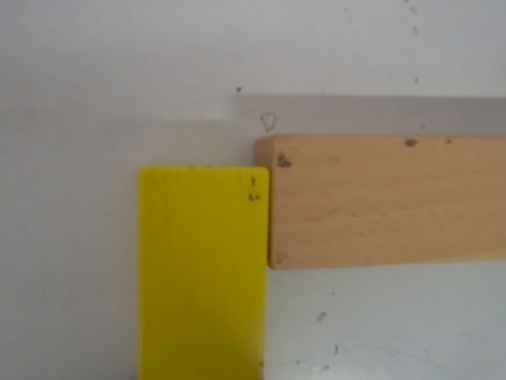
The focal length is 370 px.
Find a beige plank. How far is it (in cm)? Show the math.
Location: (432, 203)
Edge pixels: (430, 136), (430, 263)
Span in pixels = 263 - 136 = 127 px
Actual span: about 2.8 cm
Depth = focal length * actual span / span in pixels = 370 * 2.8 / 127 = 8.2 cm
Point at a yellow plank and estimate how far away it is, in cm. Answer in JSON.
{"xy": [201, 275], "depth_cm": 7.9}
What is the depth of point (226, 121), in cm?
9.3
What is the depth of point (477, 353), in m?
0.108
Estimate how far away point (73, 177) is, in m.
0.091
